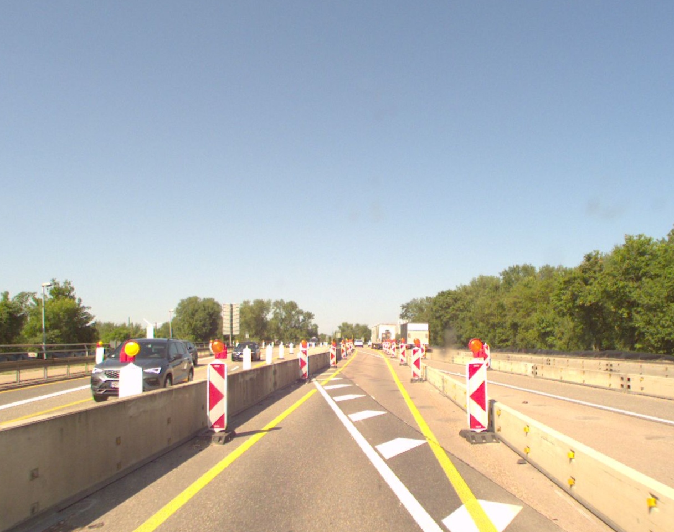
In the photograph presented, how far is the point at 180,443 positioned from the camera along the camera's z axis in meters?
7.68

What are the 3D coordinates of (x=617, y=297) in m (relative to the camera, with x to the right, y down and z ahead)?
(20.86, 2.42, 39.86)

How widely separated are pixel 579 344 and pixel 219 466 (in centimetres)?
4642

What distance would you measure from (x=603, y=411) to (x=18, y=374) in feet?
59.8

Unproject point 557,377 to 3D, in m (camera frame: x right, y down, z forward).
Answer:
(7.79, 3.94, 18.58)

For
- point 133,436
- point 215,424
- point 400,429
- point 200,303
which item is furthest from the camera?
point 200,303

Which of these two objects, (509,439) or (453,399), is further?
(453,399)

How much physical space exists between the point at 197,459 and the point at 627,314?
1500 inches

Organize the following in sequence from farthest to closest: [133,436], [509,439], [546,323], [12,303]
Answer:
1. [546,323]
2. [12,303]
3. [509,439]
4. [133,436]

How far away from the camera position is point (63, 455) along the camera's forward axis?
4.70 m

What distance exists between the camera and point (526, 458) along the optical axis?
6.37 metres

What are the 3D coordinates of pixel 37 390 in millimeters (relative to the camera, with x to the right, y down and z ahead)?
(-9504, 3913, 16720)

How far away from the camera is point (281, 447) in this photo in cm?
751

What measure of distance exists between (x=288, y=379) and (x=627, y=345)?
31.6 meters

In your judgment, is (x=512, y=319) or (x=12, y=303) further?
(x=512, y=319)

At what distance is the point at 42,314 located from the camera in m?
31.6

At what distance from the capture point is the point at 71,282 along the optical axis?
3513cm

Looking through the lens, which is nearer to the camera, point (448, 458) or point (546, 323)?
point (448, 458)

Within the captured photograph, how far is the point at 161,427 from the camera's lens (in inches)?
275

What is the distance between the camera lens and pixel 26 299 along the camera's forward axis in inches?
1092

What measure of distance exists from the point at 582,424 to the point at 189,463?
670cm

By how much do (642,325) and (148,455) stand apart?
122ft

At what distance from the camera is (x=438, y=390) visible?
15599 mm
